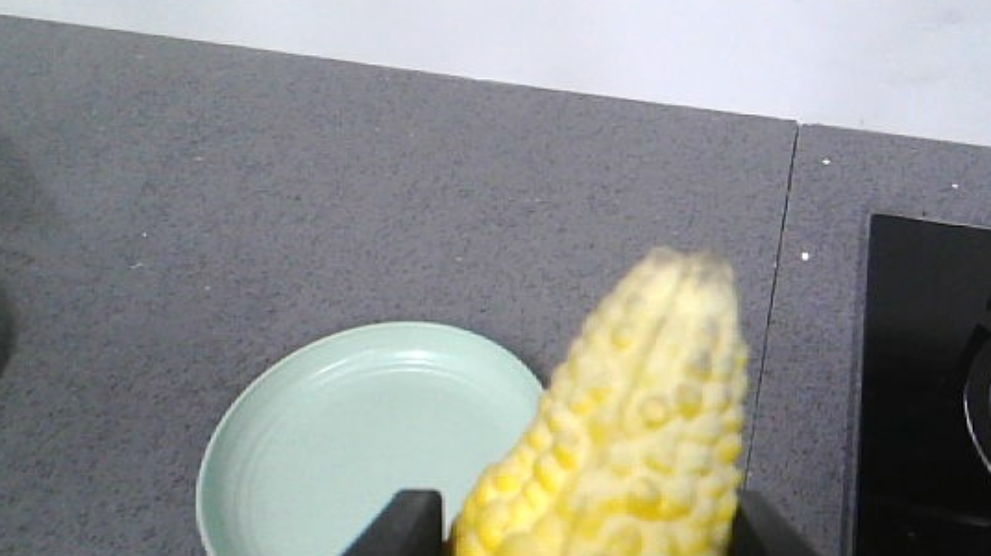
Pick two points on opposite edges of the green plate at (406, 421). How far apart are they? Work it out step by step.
Physical size ≈ 19.8 cm
Edges: (198, 525), (524, 364)
Size in the image = √((524 - 198)² + (525 - 364)²) = 364 px
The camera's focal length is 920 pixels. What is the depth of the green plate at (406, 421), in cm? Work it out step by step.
Distance = focal length × physical size / size in the image = 920 × 19.8 / 364 = 50.0 cm
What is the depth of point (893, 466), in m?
0.530
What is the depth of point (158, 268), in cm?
65.0
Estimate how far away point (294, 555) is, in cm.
49.3
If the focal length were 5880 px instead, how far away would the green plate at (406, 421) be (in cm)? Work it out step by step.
Distance = focal length × physical size / size in the image = 5880 × 19.8 / 364 = 319.8 cm
